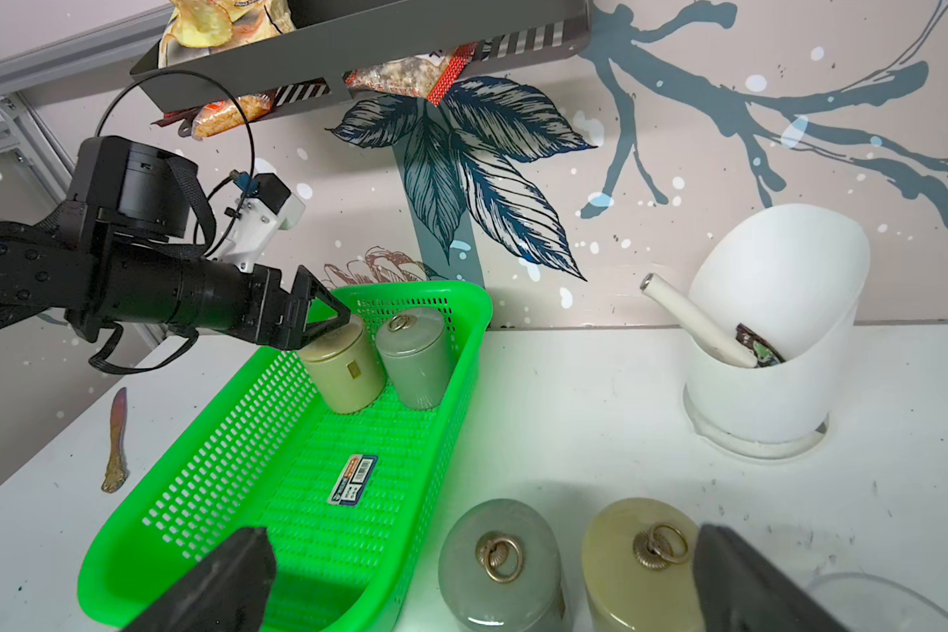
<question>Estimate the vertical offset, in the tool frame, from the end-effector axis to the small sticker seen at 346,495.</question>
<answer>Down: 0.280 m</answer>
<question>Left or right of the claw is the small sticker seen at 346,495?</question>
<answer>Left</answer>
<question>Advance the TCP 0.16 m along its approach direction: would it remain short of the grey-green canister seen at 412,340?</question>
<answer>Yes</answer>
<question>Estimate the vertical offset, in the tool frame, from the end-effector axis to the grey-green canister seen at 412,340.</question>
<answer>Down: 0.167 m</answer>
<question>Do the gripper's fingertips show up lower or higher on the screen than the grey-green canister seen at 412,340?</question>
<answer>Lower</answer>
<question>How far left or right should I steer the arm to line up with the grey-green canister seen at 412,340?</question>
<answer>Left: 0.074 m</answer>
